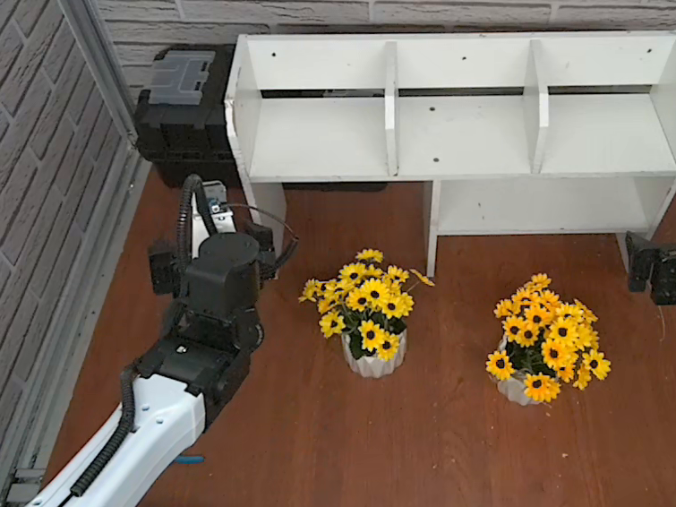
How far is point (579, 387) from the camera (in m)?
0.802
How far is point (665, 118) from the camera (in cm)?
90.1
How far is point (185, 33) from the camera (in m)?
1.129
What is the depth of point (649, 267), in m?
0.737
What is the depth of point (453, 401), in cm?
90.5
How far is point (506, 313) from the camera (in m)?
0.840
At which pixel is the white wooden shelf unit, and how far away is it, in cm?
(513, 130), 89.4 cm
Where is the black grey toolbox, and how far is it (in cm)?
(181, 121), 102.6 cm
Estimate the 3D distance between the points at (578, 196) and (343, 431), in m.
0.476
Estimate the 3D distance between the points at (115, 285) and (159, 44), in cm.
42.4
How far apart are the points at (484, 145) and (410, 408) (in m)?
0.380
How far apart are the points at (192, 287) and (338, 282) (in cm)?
26.4
